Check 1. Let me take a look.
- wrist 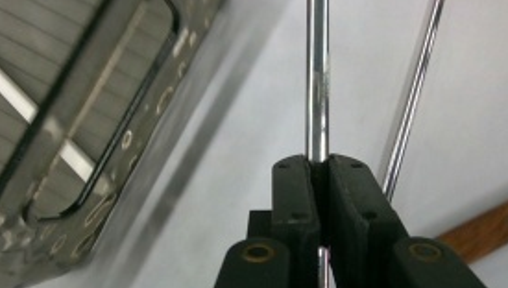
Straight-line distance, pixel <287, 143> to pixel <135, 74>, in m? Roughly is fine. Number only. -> 0.07
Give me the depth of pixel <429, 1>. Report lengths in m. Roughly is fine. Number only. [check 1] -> 0.18
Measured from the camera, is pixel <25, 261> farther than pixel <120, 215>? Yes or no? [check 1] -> no
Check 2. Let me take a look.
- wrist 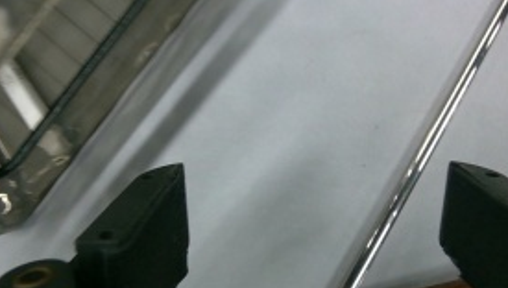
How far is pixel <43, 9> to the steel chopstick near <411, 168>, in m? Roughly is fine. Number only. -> 0.12
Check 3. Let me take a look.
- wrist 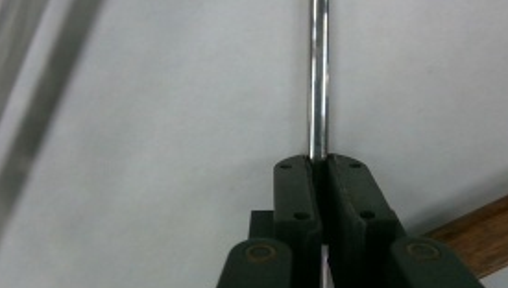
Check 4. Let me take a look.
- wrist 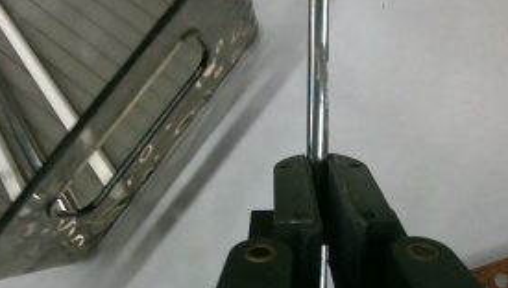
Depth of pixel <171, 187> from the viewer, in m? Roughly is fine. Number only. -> 0.20
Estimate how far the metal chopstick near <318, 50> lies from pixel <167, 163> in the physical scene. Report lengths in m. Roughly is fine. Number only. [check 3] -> 0.05
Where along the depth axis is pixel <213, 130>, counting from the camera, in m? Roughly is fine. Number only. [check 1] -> 0.18
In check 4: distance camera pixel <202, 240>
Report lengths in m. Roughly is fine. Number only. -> 0.19
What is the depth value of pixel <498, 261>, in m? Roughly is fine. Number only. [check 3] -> 0.10
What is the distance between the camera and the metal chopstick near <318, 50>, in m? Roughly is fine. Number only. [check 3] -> 0.10
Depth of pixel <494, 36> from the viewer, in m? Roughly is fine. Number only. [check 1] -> 0.17
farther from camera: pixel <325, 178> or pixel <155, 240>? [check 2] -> pixel <325, 178>
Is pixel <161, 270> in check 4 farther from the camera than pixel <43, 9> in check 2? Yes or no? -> yes
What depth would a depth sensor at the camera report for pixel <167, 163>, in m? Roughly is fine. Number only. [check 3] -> 0.11
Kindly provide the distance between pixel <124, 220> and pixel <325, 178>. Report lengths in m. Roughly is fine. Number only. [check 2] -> 0.09
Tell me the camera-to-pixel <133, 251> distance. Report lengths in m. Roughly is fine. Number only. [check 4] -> 0.20
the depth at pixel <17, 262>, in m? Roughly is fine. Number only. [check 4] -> 0.15
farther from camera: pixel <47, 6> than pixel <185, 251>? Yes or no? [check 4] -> yes
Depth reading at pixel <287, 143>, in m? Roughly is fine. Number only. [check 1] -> 0.18
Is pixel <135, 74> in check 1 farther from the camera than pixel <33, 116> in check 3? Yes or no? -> yes
